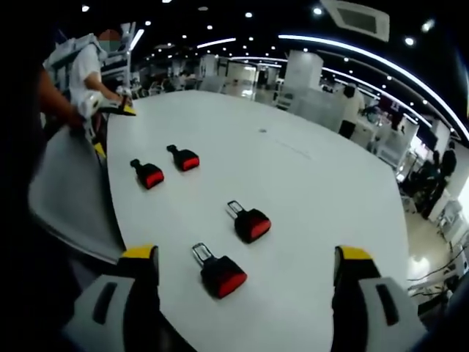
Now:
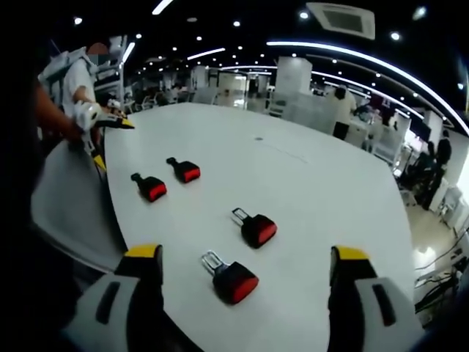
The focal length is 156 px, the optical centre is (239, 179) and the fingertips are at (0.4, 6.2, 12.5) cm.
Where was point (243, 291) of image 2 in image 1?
[230, 286]
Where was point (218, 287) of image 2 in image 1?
[206, 280]
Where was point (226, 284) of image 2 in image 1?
[214, 278]
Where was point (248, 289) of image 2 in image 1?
[236, 284]
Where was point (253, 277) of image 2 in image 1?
[241, 273]
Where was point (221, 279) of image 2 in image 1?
[209, 271]
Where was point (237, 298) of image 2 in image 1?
[223, 292]
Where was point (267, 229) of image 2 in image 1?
[260, 224]
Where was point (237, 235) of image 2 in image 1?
[230, 228]
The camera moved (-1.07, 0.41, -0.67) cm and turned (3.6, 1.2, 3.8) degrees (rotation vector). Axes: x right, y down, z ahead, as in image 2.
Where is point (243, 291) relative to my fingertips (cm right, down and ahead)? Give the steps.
In image 1: (230, 286)
Lens distortion: too large to triangulate
Depth: about 16.5 cm
Right of the camera: about 0.5 cm
Down from the camera: about 14.6 cm
From the fingertips = (right, down, depth) - fingertips = (0.5, 14.6, 16.5) - (0.4, 6.2, 12.5) = (0.1, 8.4, 4.0) cm
Is that point where the fingertips would close? no
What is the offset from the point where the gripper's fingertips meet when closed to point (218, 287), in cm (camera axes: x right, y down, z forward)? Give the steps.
In image 1: (206, 280)
Lens distortion: too large to triangulate
Depth: about 17.3 cm
Right of the camera: about -2.8 cm
Down from the camera: about 14.7 cm
From the fingertips = (right, down, depth) - fingertips = (-2.8, 14.7, 17.3) - (0.4, 6.2, 12.5) = (-3.2, 8.5, 4.8) cm
Is that point where the fingertips would close? no
